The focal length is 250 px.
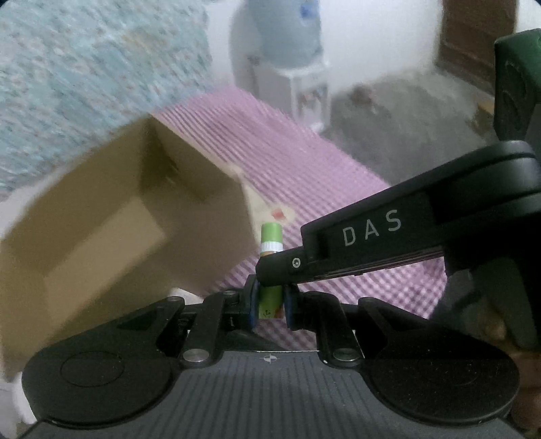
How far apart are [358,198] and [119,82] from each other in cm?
87.6

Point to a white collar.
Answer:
(272,246)

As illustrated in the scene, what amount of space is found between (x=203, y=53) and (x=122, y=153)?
749 mm

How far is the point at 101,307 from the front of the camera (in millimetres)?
163

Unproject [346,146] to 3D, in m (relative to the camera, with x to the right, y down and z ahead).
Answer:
(0.338, -0.340, 1.075)

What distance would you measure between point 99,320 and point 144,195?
222 mm

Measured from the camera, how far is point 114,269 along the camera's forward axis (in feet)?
0.896

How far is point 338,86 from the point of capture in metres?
1.328

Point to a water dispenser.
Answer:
(290,63)

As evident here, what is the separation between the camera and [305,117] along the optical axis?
1.034 meters

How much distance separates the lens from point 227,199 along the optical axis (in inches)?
7.98

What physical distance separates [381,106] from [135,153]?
4.645ft

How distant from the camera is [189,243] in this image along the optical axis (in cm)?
20.1

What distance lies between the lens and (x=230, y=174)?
195 mm

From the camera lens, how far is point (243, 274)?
26.3 cm

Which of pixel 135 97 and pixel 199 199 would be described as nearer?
pixel 199 199

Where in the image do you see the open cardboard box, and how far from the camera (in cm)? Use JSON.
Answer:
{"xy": [112, 230], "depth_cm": 31.4}

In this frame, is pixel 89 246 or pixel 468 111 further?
pixel 468 111

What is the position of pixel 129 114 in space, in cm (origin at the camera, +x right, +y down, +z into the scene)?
(-52.9, -40.0, 78.0)

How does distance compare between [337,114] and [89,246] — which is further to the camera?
[337,114]
